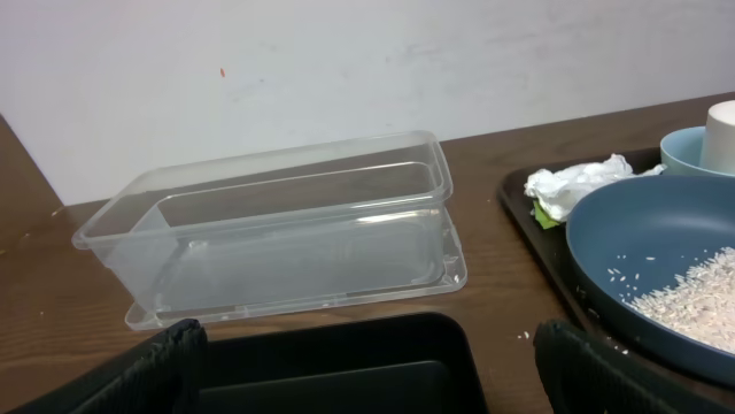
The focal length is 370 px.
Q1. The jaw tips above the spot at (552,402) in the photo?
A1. Yes

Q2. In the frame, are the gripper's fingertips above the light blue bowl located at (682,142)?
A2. No

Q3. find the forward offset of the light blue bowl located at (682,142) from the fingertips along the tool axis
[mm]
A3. 304 mm

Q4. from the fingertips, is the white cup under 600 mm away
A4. Yes

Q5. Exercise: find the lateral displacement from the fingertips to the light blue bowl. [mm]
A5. Right 324 mm

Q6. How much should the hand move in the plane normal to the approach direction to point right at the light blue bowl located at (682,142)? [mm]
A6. Right 324 mm, down 35 mm

